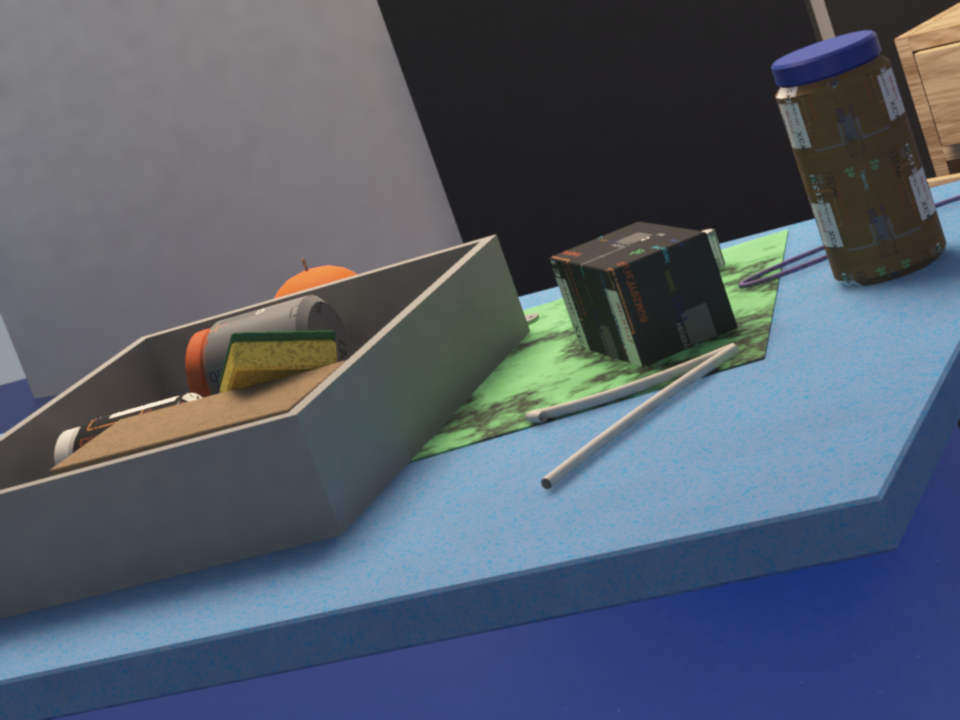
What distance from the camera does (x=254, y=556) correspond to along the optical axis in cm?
138.1

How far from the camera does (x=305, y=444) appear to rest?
1.349m

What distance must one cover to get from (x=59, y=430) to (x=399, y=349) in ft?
0.975

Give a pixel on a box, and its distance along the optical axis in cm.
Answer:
(644,292), 149.2 cm

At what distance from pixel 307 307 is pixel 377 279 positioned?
0.286 feet

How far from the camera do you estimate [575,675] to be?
3140mm

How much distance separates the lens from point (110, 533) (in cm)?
140.5

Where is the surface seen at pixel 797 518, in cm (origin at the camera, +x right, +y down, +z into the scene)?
(14.9, 7.5, 112.2)

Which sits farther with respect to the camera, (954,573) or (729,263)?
(954,573)

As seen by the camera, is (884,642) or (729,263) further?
(884,642)

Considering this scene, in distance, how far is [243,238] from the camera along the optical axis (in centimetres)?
600.8

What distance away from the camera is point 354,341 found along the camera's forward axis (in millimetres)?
1756

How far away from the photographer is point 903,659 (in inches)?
110.72

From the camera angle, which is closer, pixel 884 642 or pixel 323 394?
pixel 323 394

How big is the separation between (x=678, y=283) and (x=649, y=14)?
3333 millimetres

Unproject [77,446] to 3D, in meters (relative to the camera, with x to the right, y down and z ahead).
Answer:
(-0.270, 0.058, 1.600)

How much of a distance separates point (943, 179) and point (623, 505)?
154.5cm

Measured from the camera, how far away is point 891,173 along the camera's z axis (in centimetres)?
148.3
